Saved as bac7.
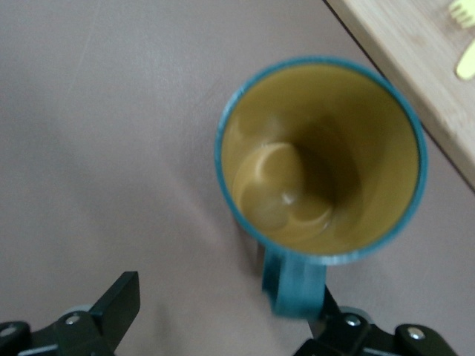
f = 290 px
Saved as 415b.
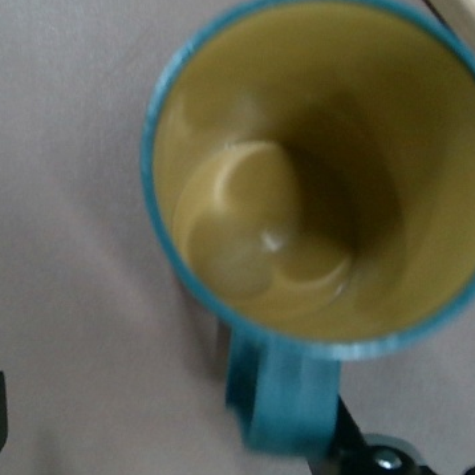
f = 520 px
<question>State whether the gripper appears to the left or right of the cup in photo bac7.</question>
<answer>left</answer>
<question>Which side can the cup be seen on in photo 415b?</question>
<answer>right</answer>
